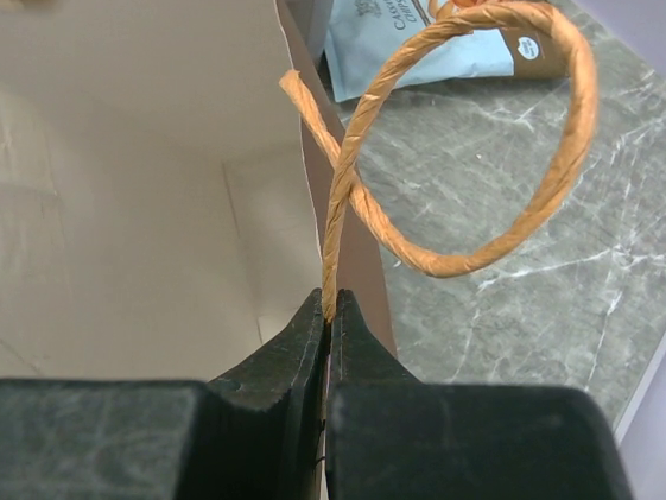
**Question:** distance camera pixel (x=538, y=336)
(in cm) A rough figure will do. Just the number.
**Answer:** 45

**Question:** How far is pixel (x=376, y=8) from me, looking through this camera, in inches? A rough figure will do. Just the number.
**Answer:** 19

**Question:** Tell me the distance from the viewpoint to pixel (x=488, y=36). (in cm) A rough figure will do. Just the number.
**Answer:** 48

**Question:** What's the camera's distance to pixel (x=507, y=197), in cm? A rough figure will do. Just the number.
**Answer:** 48

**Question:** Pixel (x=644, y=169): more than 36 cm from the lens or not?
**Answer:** yes

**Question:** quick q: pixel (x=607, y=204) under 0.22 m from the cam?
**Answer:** no

